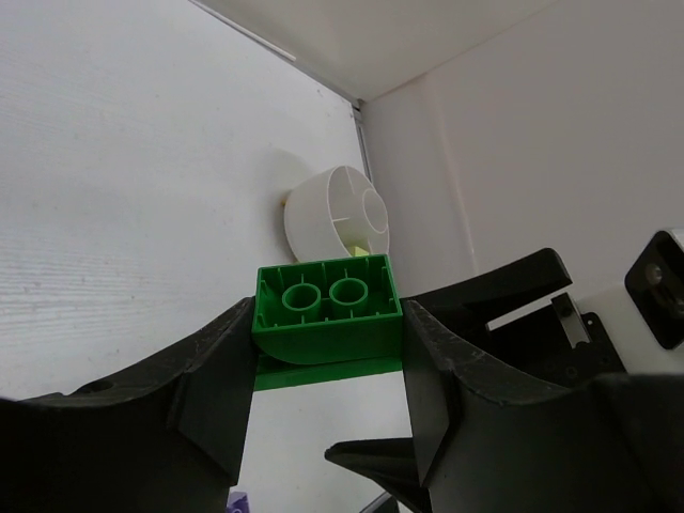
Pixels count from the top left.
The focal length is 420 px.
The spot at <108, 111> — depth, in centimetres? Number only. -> 41.0
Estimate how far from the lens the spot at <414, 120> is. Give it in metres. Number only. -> 0.871
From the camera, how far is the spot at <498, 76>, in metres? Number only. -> 0.775
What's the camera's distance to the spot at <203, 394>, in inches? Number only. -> 3.6
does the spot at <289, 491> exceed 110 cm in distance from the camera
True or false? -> False
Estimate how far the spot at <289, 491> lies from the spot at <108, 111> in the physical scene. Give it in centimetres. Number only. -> 45.2
